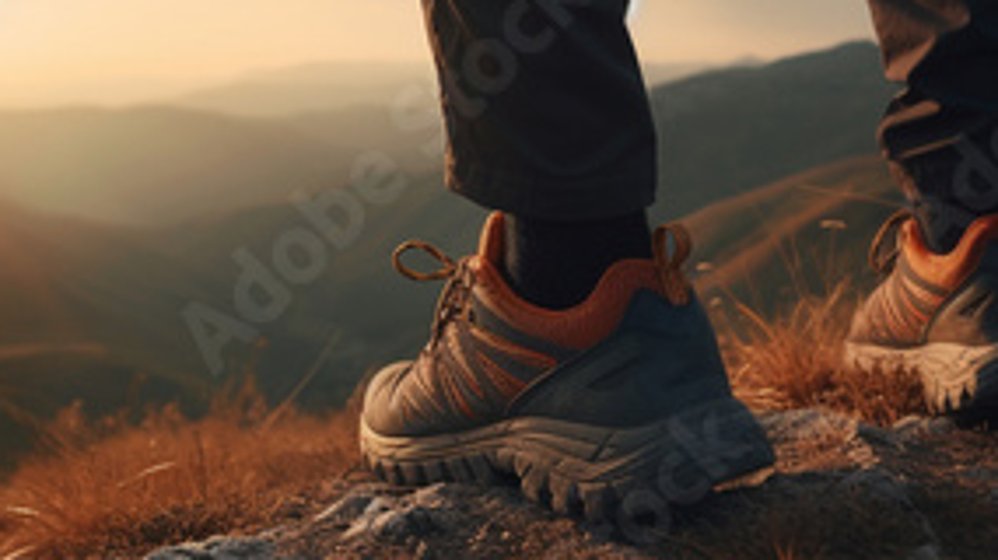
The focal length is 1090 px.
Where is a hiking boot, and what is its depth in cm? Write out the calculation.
Position in the image: (565, 390)
Endpoints: (379, 372), (747, 411)
Apparent span = √((747 - 379)² + (411 - 372)²) = 370 px
True span ≈ 21.5 cm
Distance from the camera = focal length × true span / apparent span = 1090 × 21.5 / 370 = 63.3 cm
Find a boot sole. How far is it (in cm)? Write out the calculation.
Position in the image: (590, 460)
Endpoints: (362, 456), (772, 460)
Apparent span = √((772 - 362)² + (460 - 456)²) = 410 px
True span ≈ 22.8 cm
Distance from the camera = focal length × true span / apparent span = 1090 × 22.8 / 410 = 60.6 cm
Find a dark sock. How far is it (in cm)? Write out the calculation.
Position in the image: (569, 257)
Endpoints: (502, 271), (649, 232)
Apparent span = √((649 - 502)² + (271 - 232)²) = 152 px
True span ≈ 9.0 cm
Distance from the camera = focal length × true span / apparent span = 1090 × 9.0 / 152 = 64.5 cm
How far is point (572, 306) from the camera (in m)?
0.650
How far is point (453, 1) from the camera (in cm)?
60.6
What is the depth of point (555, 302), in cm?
65.7
